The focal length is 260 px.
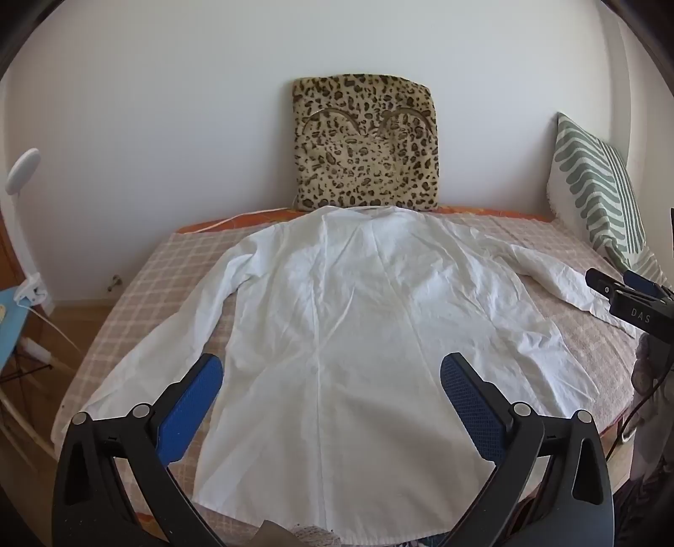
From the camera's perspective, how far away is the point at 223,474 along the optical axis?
0.530ft

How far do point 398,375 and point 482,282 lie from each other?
226mm

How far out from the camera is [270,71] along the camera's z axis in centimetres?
48.8

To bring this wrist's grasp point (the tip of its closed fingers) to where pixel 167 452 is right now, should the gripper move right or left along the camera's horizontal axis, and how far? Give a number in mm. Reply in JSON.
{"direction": "left", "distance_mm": 48}

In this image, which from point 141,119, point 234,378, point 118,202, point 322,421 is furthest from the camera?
point 118,202

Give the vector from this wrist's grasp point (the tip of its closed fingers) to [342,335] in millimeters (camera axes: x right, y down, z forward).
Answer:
(11, 29, 162)

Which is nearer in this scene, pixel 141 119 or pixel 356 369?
pixel 356 369

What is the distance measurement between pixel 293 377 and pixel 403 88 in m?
0.655

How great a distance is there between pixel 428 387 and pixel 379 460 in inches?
3.55

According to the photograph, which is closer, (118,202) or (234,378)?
(234,378)

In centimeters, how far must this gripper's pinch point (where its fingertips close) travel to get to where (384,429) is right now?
12.8

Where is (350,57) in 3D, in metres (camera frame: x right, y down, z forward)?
(0.045, -0.565, 0.478)

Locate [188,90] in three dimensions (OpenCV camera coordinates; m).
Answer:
(-0.393, -0.515, 0.482)

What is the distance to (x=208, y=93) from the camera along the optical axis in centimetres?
49.9

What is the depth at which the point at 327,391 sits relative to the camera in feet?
0.768

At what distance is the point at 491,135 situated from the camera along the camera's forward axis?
598 mm

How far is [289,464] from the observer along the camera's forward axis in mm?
175

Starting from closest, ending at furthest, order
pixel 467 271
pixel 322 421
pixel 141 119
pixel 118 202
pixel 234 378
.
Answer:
pixel 322 421 < pixel 234 378 < pixel 467 271 < pixel 141 119 < pixel 118 202

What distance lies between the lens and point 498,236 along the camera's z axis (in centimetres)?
50.5

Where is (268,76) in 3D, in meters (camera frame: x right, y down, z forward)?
(-0.162, -0.519, 0.496)

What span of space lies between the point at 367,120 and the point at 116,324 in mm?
692

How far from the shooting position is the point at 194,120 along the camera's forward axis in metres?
0.536

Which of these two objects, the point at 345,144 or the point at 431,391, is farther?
the point at 345,144

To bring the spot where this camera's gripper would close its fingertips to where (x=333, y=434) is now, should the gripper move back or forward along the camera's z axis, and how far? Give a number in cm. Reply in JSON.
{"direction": "forward", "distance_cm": 6.8}

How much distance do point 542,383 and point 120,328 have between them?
603mm

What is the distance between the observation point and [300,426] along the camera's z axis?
204mm

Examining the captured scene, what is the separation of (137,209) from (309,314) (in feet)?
2.487
